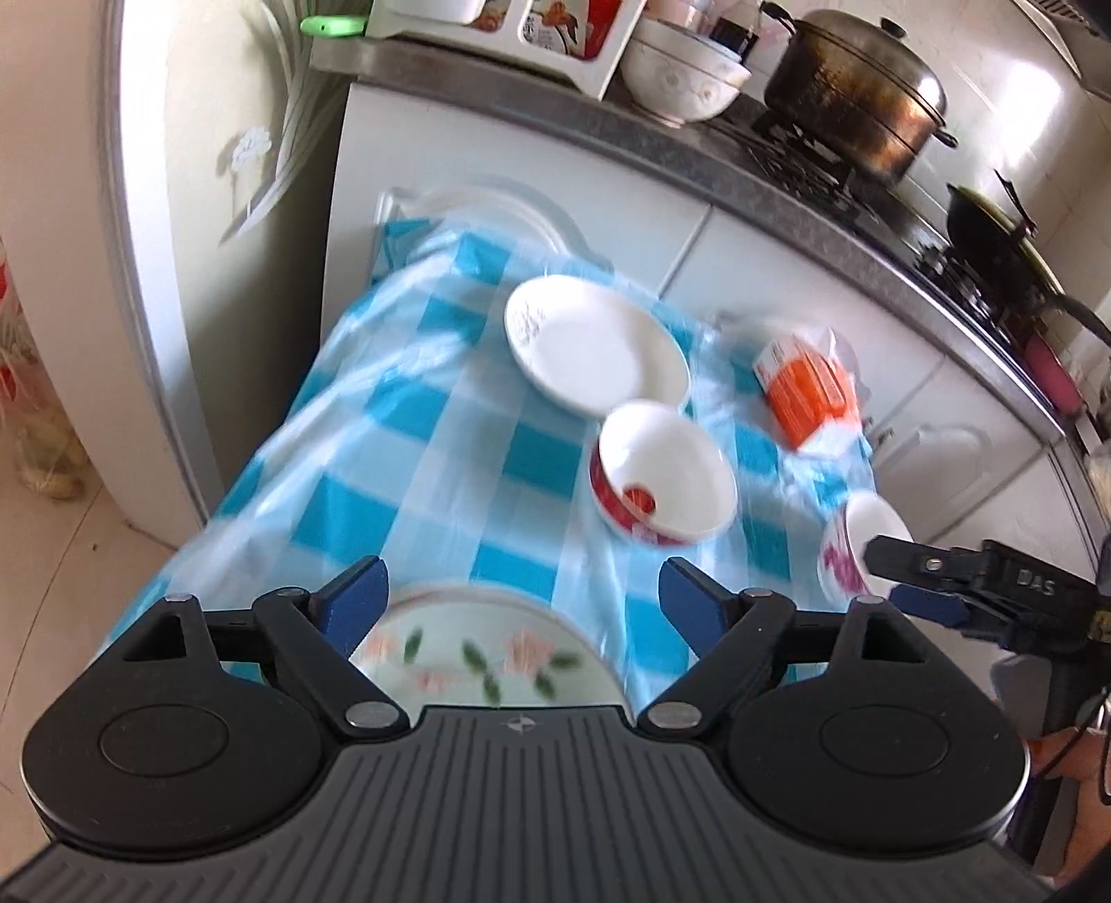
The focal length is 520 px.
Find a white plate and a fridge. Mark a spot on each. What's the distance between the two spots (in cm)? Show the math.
White plate: pixel (598, 348), depth ≈ 48.1 cm
Fridge: pixel (209, 209), depth ≈ 41.2 cm
Offset across the image ≈ 41.7 cm
Depth offset = 48.1 - 41.2 = 6.9 cm
Straight-line distance = √(offset across the image² + depth offset²) = √(41.7² + 6.9²) = 42.3 cm
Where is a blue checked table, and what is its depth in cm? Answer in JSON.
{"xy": [445, 445], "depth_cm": 36.4}
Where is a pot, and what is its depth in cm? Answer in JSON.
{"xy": [855, 91], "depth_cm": 43.2}
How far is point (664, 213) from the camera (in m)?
0.475
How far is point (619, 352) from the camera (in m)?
0.489
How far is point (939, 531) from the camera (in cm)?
79.1
